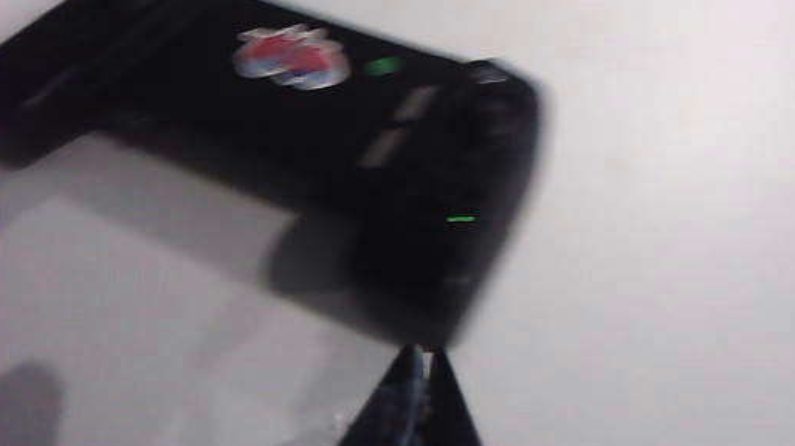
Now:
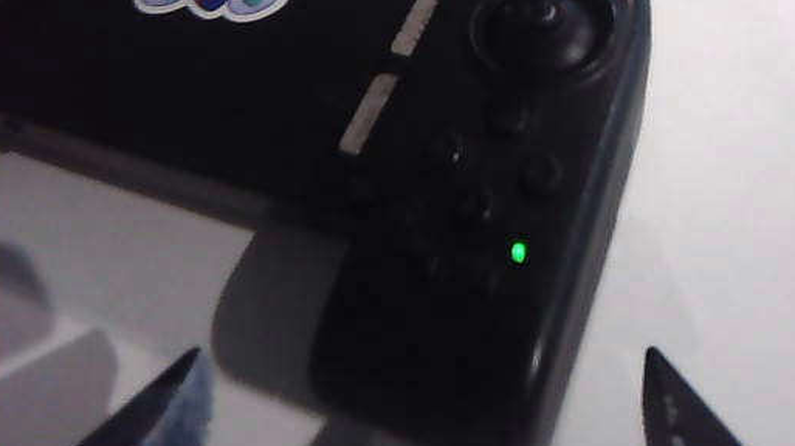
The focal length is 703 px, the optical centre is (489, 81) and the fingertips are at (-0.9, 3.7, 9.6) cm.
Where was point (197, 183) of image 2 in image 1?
[276, 173]
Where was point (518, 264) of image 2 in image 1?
[453, 223]
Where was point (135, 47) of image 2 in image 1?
[236, 94]
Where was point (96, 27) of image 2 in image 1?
[212, 79]
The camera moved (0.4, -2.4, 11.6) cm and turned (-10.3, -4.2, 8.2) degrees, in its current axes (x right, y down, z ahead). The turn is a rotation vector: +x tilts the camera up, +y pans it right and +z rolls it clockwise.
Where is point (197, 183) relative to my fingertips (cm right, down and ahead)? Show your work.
Same point in image 1: (276, 173)
Lens distortion: small
Without the rotation = (276, 173) rotated by (10.3, 4.2, -8.2) degrees = (339, 71)
Shift in x = 339 - 197 = 142 px
Pixels from centre = 339 - 489 = -150 px
Depth = (focal length * move right - pixels from centre * move ahead) / shift = (703 * 0.4 - (-150) * 11.6) / 142 = (281.2 - (-1740)) / 142 = 2021.2 / 142 = 14.2 cm
Right of the camera = (x - centre x) * depth / focal length = (197 - 489) * 14.2 / 703 = -5.9 cm
Down from the camera = (y - centre y) * depth / focal length = (183 - 81) * 14.2 / 703 = 2.1 cm
Offset = (right, down, depth) - fingertips = (-5.9, 2.1, 14.2) - (-0.9, 3.7, 9.6) = (-5.0, -1.6, 4.6) cm
Between the fingers? no
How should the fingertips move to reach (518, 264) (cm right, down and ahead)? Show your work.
Same point in image 1: (453, 223)
Lens distortion: small
Without the rotation = (453, 223) rotated by (10.3, 4.2, -8.2) degrees = (516, 95)
Shift in y = 95 - 264 = -169 px
Pixels from centre = 95 - 81 = 14 px
Depth = (focal length * move down - pixels from centre * move ahead) / shift = (703 * (-2.4) - 14 * 11.6) / (-169) = (-1687.2 - 162.4) / (-169) = -1849.6 / (-169) = 10.9 cm
Right of the camera = (x - centre x) * depth / focal length = (518 - 489) * 10.9 / 703 = 0.4 cm
Down from the camera = (y - centre y) * depth / focal length = (264 - 81) * 10.9 / 703 = 2.8 cm
Offset = (right, down, depth) - fingertips = (0.4, 2.8, 10.9) - (-0.9, 3.7, 9.6) = (1.3, -0.9, 1.3) cm
Between the fingers? no
